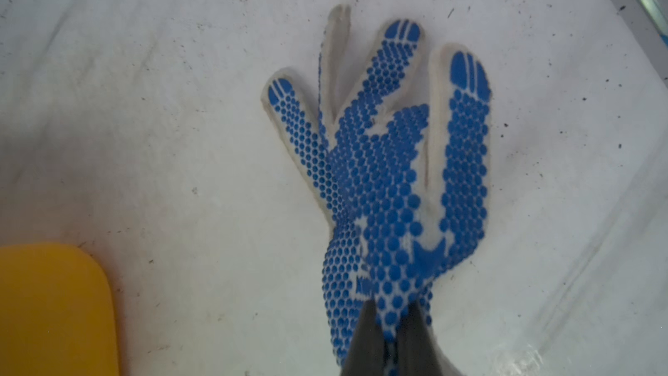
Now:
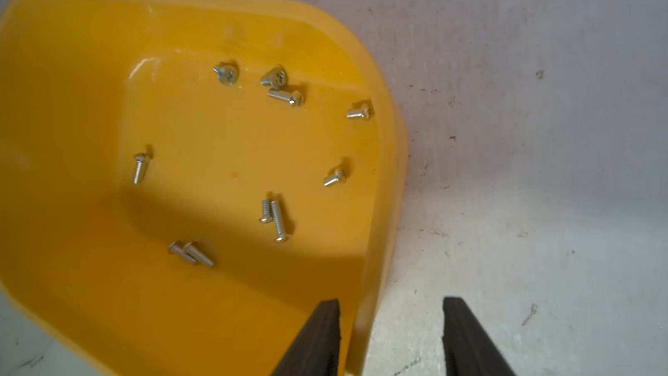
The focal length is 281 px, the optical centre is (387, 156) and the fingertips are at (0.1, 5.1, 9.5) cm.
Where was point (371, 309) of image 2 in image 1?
out of view
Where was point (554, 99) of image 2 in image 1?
[210, 204]
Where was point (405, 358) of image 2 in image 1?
out of view
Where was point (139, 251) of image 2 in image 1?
out of view
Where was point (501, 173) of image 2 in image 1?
[192, 275]
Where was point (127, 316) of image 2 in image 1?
out of view
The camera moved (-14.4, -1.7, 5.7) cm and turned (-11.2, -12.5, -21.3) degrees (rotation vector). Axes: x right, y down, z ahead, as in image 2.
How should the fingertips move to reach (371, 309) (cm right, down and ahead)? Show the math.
In image 1: out of view, so can't triangulate
Estimated depth ~ 8.5 cm
Right of the camera ~ -0.5 cm
Down from the camera ~ 4.3 cm
From the fingertips = (right, down, depth) - fingertips = (-0.5, 4.3, 8.5) - (0.1, 5.1, 9.5) = (-0.6, -0.8, -1.0) cm
Is that point where the fingertips would close? maybe
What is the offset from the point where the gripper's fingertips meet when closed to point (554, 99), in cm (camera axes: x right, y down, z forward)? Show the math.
In image 1: (210, 204)
Lens distortion: small
Corrected for the turn = (210, 204) rotated by (11.2, 12.5, 21.3) degrees = (289, 97)
Disparity in x = 289 - 554 = -265 px
Pixels from centre = 289 - 387 = -98 px
Depth = (focal length * move right - pixels from centre * move ahead) / disparity = (281 * (-14.4) - (-98) * 5.7) / (-265) = (-4046.4 - (-558.6)) / (-265) = -3487.8 / (-265) = 13.2 cm
Right of the camera ~ 7.8 cm
Down from the camera ~ -2.5 cm
From the fingertips = (right, down, depth) - fingertips = (7.8, -2.5, 13.2) - (0.1, 5.1, 9.5) = (7.7, -7.6, 3.7) cm
Is that point where the fingertips would close? no
